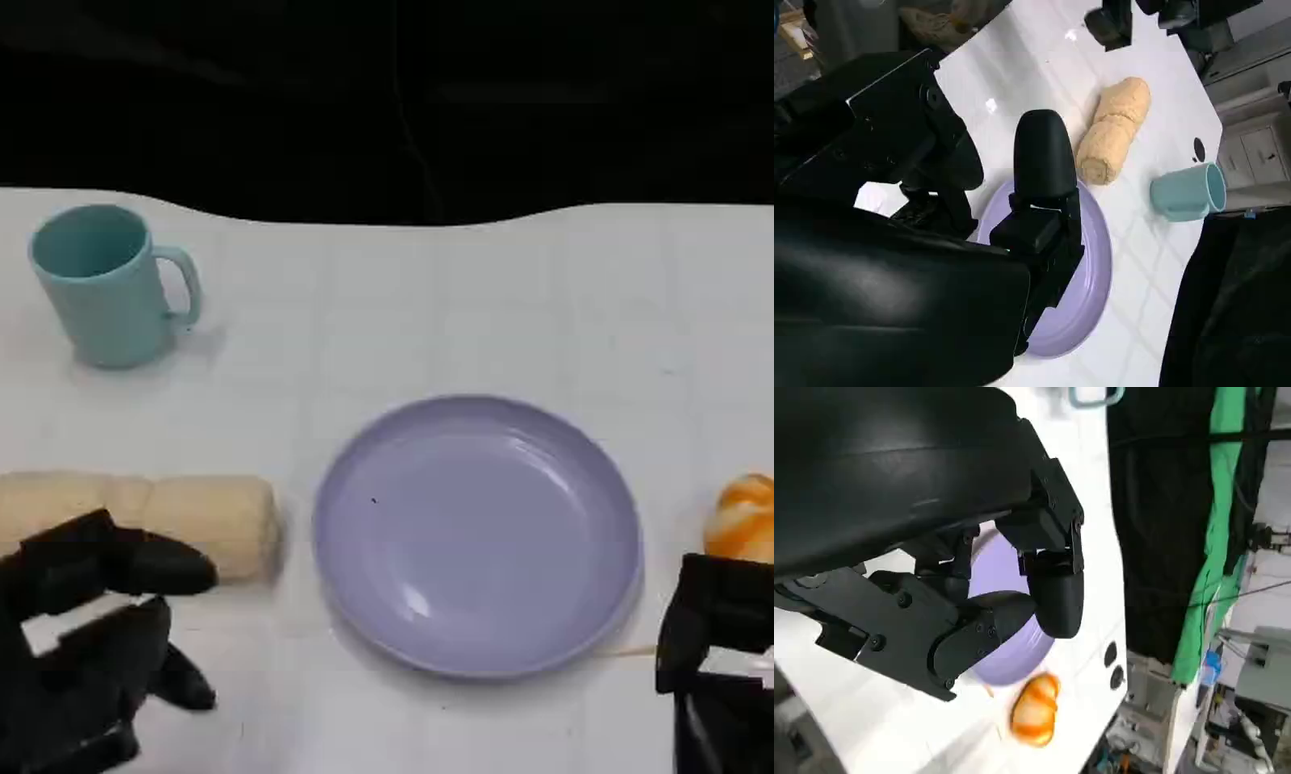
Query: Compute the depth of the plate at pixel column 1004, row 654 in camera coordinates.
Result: About 38.8 cm.
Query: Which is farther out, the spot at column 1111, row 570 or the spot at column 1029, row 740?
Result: The spot at column 1111, row 570.
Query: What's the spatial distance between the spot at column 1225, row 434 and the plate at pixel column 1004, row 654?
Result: About 72.1 cm.
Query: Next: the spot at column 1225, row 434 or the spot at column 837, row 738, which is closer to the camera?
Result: The spot at column 837, row 738.
